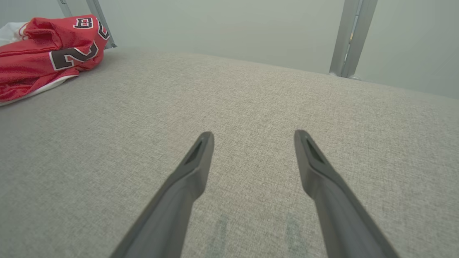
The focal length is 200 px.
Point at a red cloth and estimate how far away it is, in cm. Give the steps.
Pixel: (23, 66)
Endpoints: (28, 23), (51, 82)
Span in the image = sqrt((51 - 28)^2 + (82 - 23)^2) = 63 px
True span ≈ 9.1 cm
Distance = focal length * true span / span in the image = 200 * 9.1 / 63 = 28.9 cm
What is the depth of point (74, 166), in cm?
19.1
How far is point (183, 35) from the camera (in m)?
0.769
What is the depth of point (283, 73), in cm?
35.0
